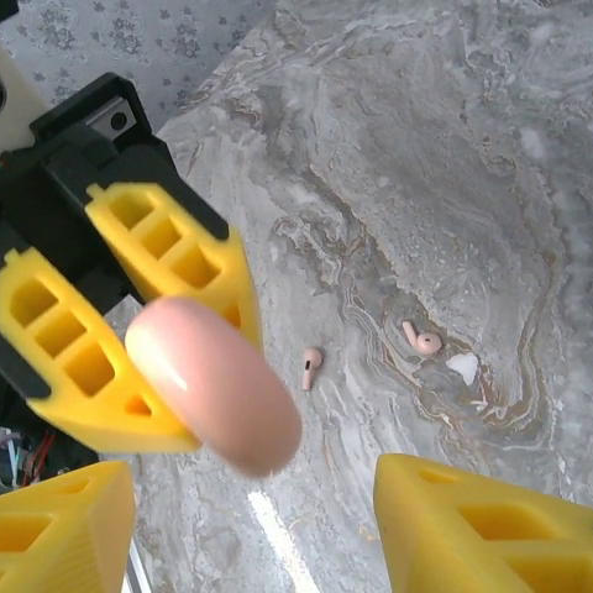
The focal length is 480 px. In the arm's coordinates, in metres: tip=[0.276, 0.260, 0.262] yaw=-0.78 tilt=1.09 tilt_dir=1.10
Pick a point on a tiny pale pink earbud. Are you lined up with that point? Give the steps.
Tiny pale pink earbud: at (425, 345)
Going straight down, the gripper lands at: (281, 489)
Error right in the picture ≈ 0.000 m
Error up in the picture ≈ 0.127 m
Picture right, in the arm's axes = (cos(yaw), sin(yaw)) = (cos(-0.78), sin(-0.78)) = (0.711, -0.703)
Picture up, in the arm's axes = (-sin(yaw), cos(yaw)) = (0.703, 0.711)
Move = error right · picture right + error up · picture up = 0.000 · (0.711, -0.703) + 0.127 · (0.703, 0.711) = (0.089, 0.090) m
Target = tip + move = (0.276, 0.260) + (0.089, 0.090) = (0.365, 0.350) m
Length of the move = √(0.089² + 0.090²) = 0.127 m
Lined up (within 0.02 m)? 0.127 ≥ 0.02, so no
